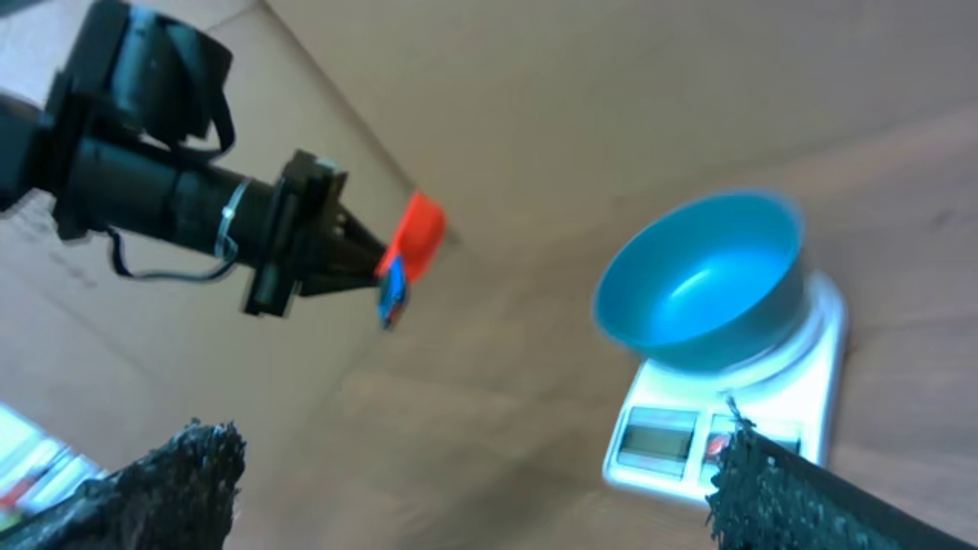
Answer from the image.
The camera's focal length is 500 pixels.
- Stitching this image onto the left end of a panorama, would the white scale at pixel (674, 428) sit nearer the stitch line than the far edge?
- yes
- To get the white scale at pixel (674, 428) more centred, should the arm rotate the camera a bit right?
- yes
